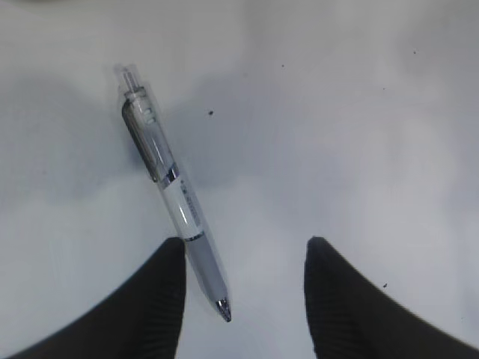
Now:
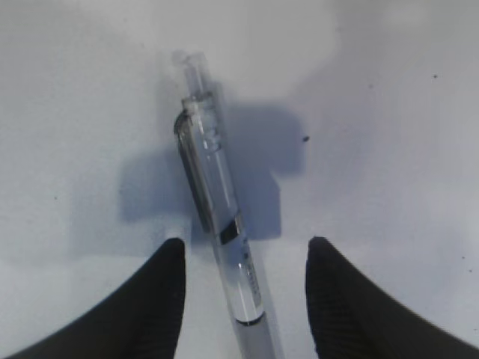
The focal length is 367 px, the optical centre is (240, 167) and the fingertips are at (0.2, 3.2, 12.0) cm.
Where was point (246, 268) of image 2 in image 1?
[186, 200]
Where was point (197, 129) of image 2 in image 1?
[138, 110]
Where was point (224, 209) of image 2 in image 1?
[164, 162]
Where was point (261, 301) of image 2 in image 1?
[200, 222]
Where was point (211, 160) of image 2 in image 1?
[150, 129]
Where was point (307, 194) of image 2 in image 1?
[216, 152]
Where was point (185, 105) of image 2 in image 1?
[127, 96]
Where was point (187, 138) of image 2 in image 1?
[132, 117]
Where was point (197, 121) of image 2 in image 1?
[136, 105]
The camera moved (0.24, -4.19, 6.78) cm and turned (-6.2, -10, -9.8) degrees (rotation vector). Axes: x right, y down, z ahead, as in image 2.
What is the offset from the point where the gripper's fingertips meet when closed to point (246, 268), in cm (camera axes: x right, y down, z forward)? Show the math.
Same point in image 1: (186, 200)
Lens distortion: small
Corrected for the turn = (186, 200) rotated by (6.2, 10, 9.8) degrees = (249, 156)
Disparity in y = 156 - 268 = -112 px
Pixels from centre = 156 - 167 = -11 px
Depth = (focal length · move down - pixels from centre · move ahead) / disparity = (367 · (-4.19) - (-11) · 6.78) / (-112) = (-1537.73 - (-74.58)) / (-112) = -1463.15 / (-112) = 13.1 cm
Right of the camera = (x - centre x) · depth / focal length = (246 - 240) · 13.1 / 367 = 0.2 cm
Down from the camera = (y - centre y) · depth / focal length = (268 - 167) · 13.1 / 367 = 3.6 cm
From the fingertips = (right, down, depth) - fingertips = (0.2, 3.6, 13.1) - (0.2, 3.2, 12.0) = (0.0, 0.4, 1.1) cm
Between the fingers? maybe
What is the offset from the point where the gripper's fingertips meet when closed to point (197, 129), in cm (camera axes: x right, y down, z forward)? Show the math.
Same point in image 1: (138, 110)
Lens distortion: small
Corrected for the turn = (138, 110) rotated by (6.2, 10, 9.8) degrees = (217, 60)
Disparity in y = 60 - 129 = -69 px
Pixels from centre = 60 - 167 = -107 px
Depth = (focal length · move down - pixels from centre · move ahead) / disparity = (367 · (-4.19) - (-107) · 6.78) / (-69) = (-1537.73 - (-725.46)) / (-69) = -812.27 / (-69) = 11.8 cm
Right of the camera = (x - centre x) · depth / focal length = (197 - 240) · 11.8 / 367 = -1.4 cm
Down from the camera = (y - centre y) · depth / focal length = (129 - 167) · 11.8 / 367 = -1.2 cm
From the fingertips = (right, down, depth) - fingertips = (-1.4, -1.2, 11.8) - (0.2, 3.2, 12.0) = (-1.6, -4.4, -0.2) cm
Between the fingers? no
